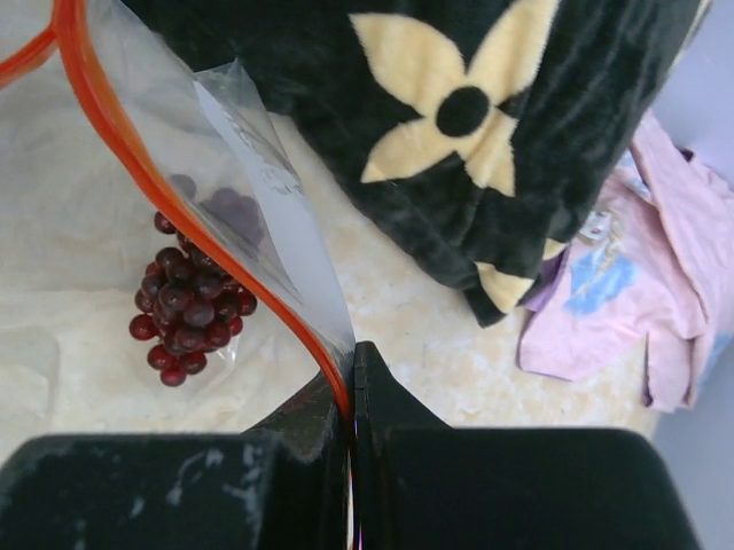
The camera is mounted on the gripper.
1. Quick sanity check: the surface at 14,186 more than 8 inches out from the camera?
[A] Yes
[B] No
[A]
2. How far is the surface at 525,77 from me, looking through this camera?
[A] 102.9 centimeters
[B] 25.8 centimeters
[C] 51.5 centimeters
[B]
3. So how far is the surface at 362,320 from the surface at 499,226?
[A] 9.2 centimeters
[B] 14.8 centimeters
[B]
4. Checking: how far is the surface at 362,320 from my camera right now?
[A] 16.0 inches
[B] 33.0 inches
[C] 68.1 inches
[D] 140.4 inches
[A]
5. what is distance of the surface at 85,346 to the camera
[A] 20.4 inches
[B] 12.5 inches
[B]
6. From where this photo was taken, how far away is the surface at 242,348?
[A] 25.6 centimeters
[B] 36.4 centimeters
[B]
